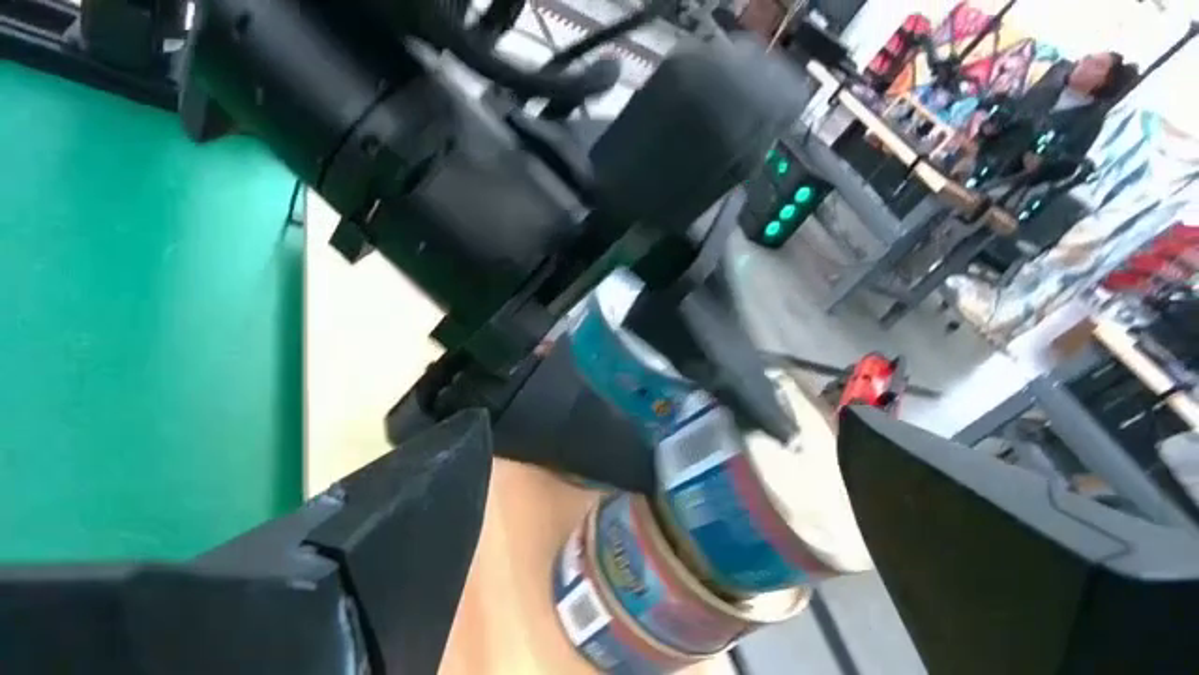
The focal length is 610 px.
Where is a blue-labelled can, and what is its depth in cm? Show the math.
Location: (694, 621)
Opposite edges: (594, 537), (755, 629)
Span in the image = sqrt((755 - 594)**2 + (629 - 537)**2) = 185 px
Real span ~ 7.1 cm
Depth = focal length * real span / span in the image = 610 * 7.1 / 185 = 23.4 cm
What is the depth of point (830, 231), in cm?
345.8
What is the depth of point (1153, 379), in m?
2.141
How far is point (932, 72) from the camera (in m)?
3.483
